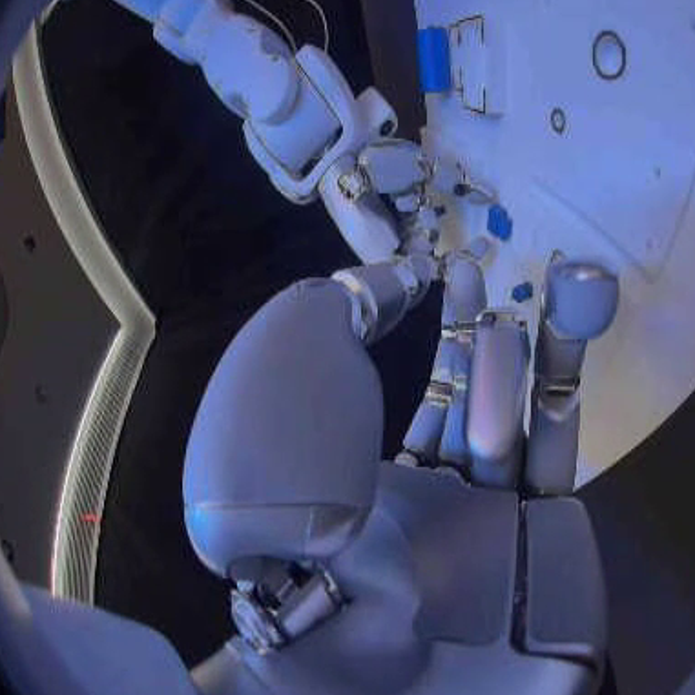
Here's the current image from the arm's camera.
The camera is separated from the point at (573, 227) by 111 millimeters.
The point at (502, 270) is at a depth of 214 millimeters.
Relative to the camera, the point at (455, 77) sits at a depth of 178 millimeters.
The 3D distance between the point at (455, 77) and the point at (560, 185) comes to 160 millimeters.
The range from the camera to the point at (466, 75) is 152 millimeters.
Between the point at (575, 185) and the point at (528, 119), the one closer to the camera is the point at (575, 185).
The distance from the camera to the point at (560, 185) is 109 millimeters.
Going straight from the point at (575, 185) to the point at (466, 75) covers 136 millimeters.
